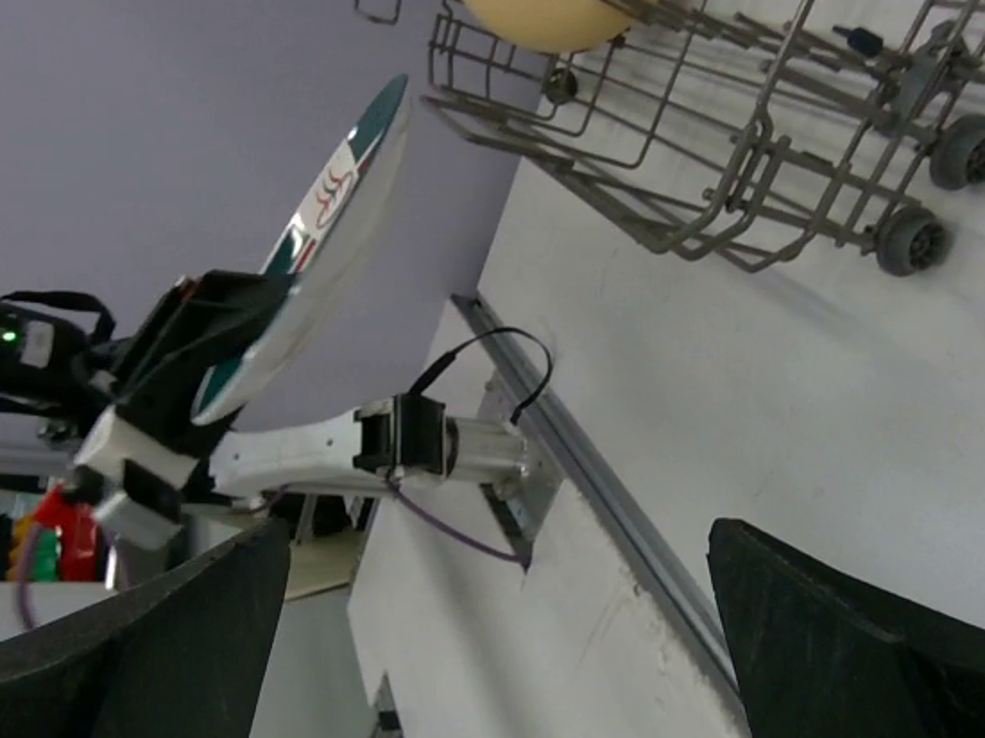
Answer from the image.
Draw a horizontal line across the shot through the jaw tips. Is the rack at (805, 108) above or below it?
Above.
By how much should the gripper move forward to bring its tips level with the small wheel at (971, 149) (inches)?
About 9.1 in.
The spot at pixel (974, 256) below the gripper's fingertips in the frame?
No.
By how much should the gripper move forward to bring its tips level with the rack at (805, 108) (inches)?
About 14.5 in.
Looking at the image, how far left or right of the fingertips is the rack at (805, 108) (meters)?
Right: 0.199 m.
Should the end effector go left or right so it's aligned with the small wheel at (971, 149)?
Right.
